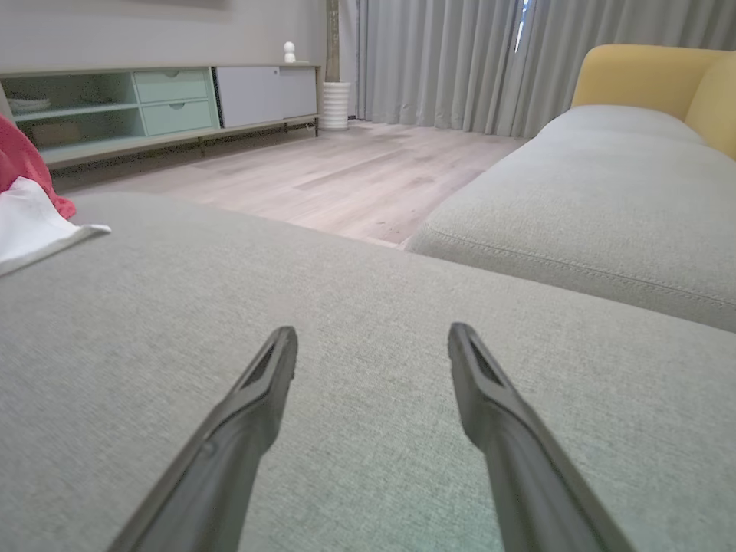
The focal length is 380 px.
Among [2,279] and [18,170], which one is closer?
[2,279]

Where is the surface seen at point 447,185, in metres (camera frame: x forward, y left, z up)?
(1.912, -0.393, 0.447)

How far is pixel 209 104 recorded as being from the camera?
215.3 cm

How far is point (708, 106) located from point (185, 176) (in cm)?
237.9

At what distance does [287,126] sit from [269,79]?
2.458 feet

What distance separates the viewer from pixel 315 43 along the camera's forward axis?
3.212 metres

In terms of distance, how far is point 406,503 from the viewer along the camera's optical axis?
128mm

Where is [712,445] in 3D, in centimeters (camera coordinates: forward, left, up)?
(15.3, -15.0, -7.3)

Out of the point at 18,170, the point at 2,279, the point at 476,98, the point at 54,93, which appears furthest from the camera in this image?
the point at 476,98

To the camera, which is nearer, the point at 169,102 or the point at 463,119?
the point at 169,102

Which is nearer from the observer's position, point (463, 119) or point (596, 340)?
point (596, 340)

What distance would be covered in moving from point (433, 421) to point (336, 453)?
0.044 metres

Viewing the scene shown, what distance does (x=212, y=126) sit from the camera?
2213 mm

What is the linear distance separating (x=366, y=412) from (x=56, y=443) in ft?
0.428

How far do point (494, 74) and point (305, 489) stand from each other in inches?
144.29

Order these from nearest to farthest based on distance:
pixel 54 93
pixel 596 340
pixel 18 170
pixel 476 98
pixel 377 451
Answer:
pixel 377 451, pixel 596 340, pixel 18 170, pixel 54 93, pixel 476 98

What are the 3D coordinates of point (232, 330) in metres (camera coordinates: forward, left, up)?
(0.215, 0.078, -0.031)

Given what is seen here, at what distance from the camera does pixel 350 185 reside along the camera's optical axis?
73.82 inches

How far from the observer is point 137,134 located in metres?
1.928

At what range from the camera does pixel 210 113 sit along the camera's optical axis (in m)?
2.177

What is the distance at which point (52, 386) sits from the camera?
0.176 m

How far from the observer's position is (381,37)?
3.523 m
